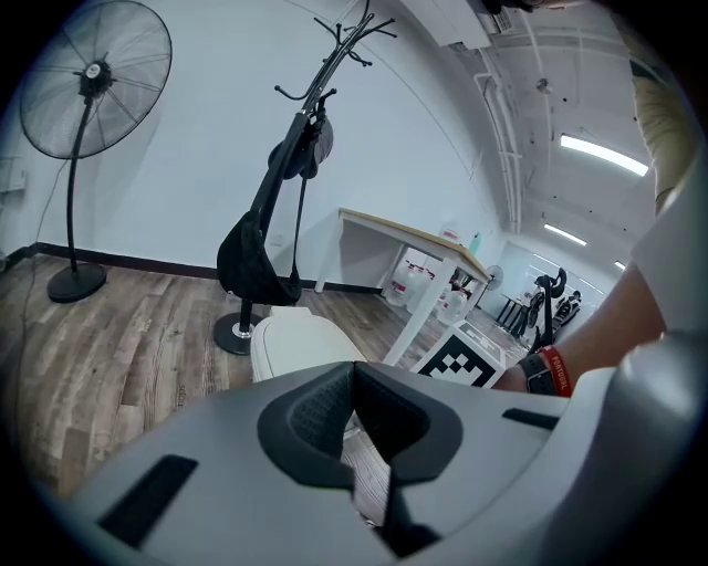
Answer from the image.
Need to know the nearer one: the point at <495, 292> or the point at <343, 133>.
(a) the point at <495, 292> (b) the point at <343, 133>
b

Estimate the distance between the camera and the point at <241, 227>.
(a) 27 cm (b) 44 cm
b

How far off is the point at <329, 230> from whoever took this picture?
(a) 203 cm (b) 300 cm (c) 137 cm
c

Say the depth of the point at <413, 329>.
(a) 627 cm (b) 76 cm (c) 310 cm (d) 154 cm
b

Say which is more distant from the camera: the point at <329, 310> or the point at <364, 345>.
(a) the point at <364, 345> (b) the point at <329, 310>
b

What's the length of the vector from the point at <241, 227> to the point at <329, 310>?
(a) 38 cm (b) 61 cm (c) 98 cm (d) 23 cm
c

